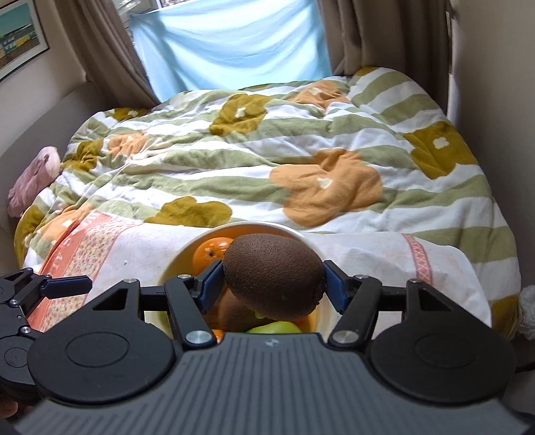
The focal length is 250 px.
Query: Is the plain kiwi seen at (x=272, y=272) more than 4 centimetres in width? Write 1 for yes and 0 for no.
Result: 1
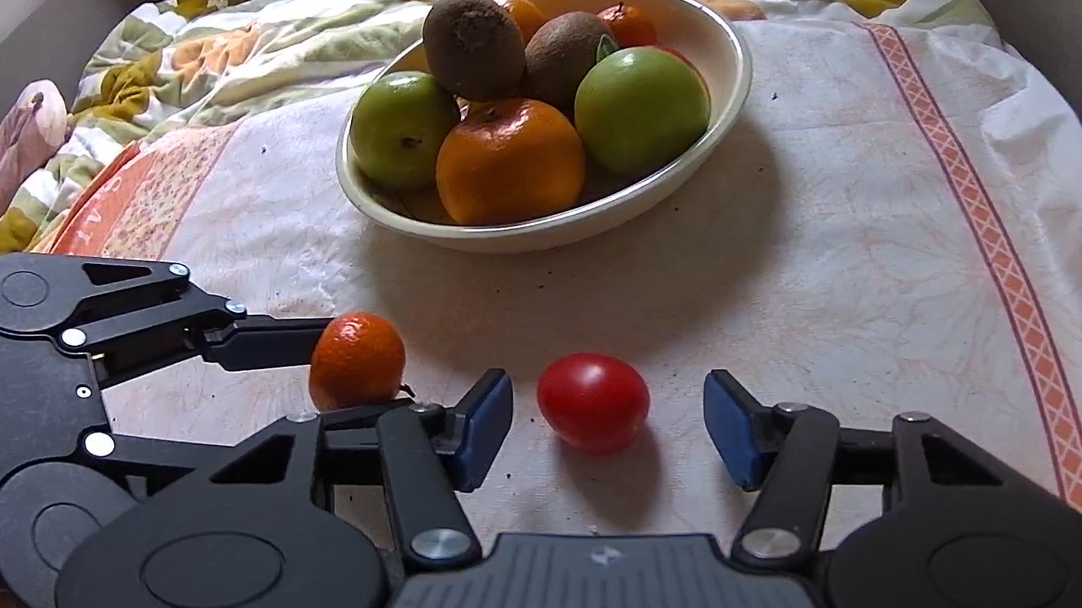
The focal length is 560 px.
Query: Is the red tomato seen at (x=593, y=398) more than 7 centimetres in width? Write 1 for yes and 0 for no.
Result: 0
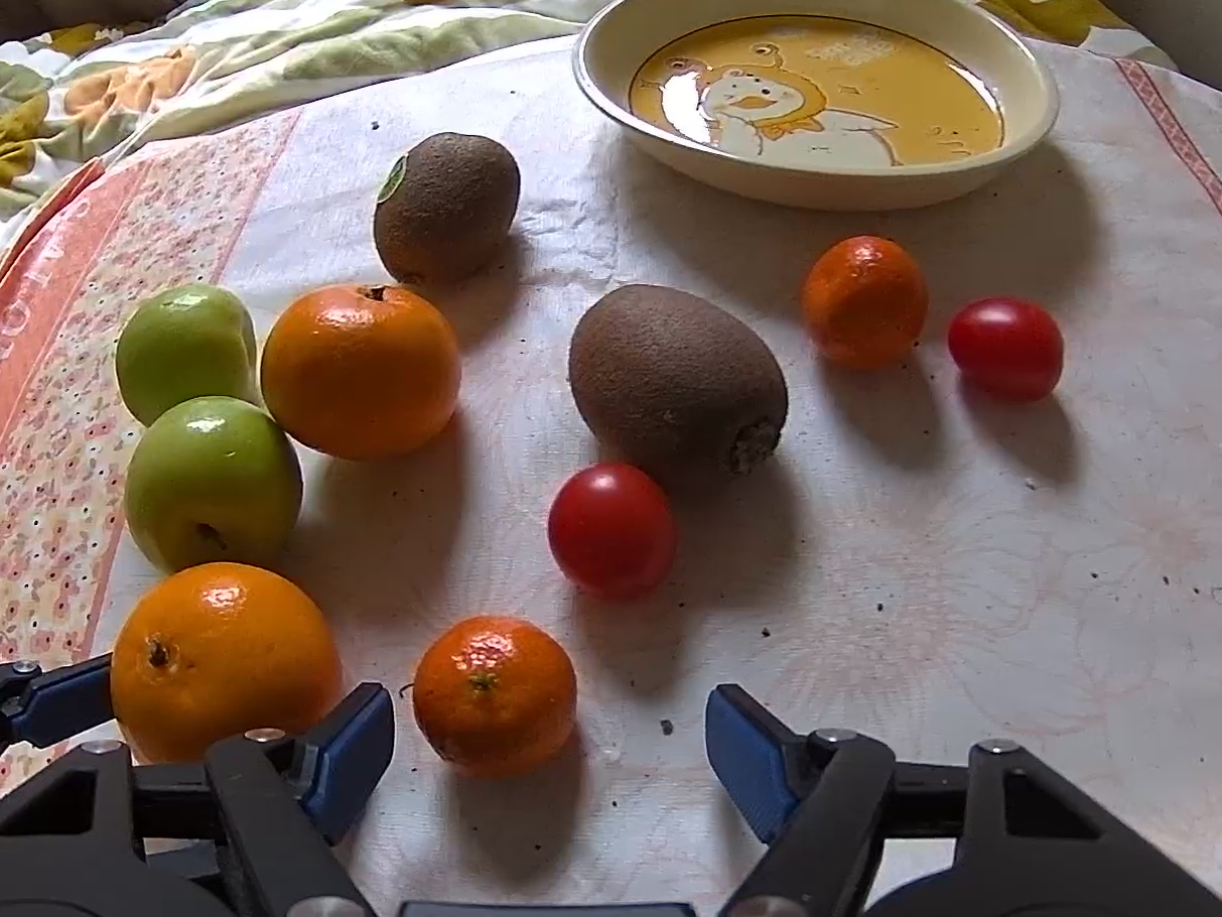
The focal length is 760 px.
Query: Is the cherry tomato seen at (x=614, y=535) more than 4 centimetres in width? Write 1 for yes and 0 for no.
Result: 0
